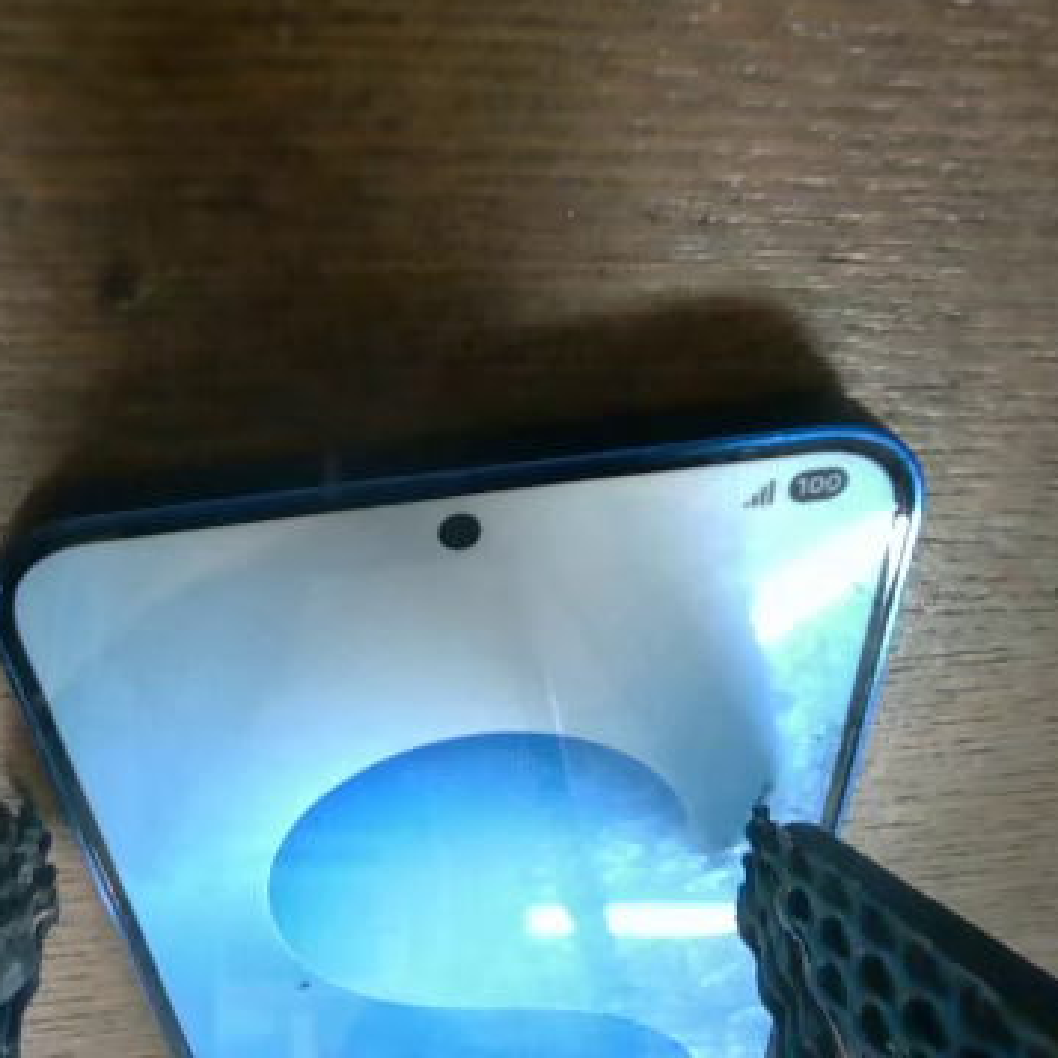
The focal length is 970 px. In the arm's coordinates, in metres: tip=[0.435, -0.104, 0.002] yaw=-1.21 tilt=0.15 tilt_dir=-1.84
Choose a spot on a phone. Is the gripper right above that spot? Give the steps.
Phone: at (429, 685)
Spot straight below the gripper: (402, 849)
Error right in the image ≈ 0.002 m
Error up in the image ≈ 0.023 m
Image right, in the arm's axes = (cos(yaw), sin(yaw)) = (cos(-1.21), sin(-1.21)) = (0.353, -0.936)
Image up, in the arm's axes = (-sin(yaw), cos(yaw)) = (0.936, 0.353)
Move = error right × image right + error up × image up = 0.002 × (0.353, -0.936) + 0.023 × (0.936, 0.353) = (0.022, 0.006) m
Target = tip + move = (0.435, -0.104) + (0.022, 0.006) = (0.457, -0.098) m
Distance to move = √(0.022² + 0.006²) = 0.023 m
Lined up (within 0.02 m)? 0.023 ≥ 0.02, so no
